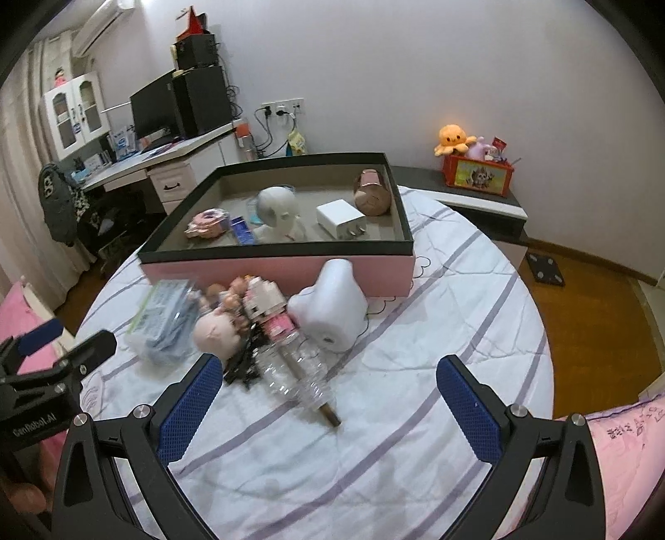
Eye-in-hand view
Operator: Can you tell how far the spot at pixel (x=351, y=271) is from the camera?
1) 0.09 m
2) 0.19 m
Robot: 2
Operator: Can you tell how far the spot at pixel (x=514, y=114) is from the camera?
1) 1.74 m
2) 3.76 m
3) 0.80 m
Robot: 3
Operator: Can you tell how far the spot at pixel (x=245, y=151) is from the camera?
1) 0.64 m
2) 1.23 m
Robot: 2
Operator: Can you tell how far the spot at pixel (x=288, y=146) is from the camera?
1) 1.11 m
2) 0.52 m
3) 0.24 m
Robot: 1
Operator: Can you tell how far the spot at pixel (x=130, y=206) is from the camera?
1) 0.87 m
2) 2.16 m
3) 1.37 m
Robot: 3
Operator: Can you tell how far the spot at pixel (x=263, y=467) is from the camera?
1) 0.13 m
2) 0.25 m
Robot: 1
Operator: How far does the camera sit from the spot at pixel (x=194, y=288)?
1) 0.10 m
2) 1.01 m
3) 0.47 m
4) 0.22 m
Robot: 4
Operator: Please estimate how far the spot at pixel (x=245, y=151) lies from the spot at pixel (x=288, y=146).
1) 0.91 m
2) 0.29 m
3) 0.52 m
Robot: 2
